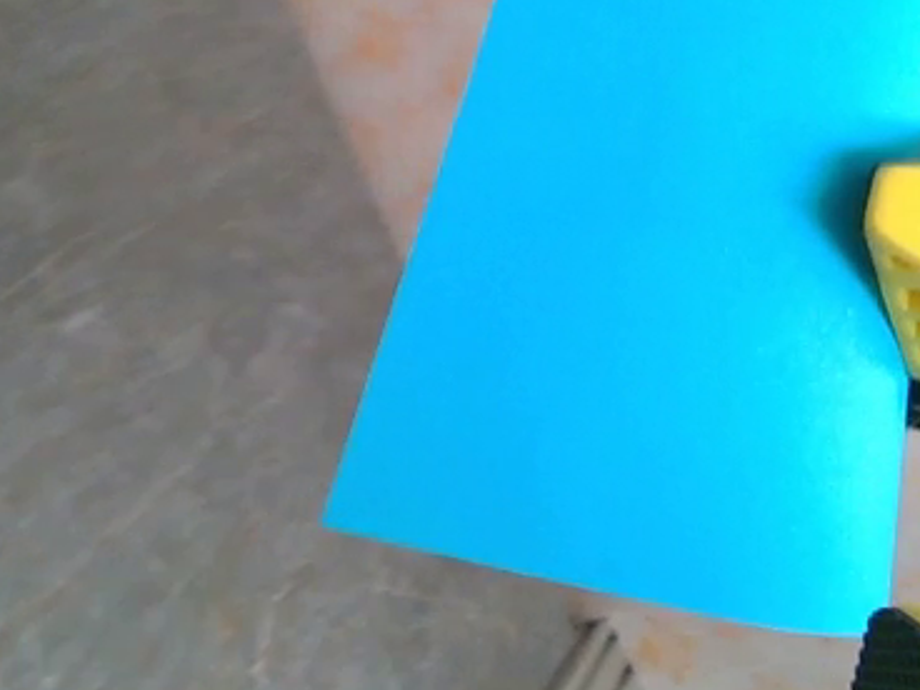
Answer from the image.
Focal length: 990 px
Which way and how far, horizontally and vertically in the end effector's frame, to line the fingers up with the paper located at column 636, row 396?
right 4.3 cm, down 3.3 cm

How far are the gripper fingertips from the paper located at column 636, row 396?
11.0 cm

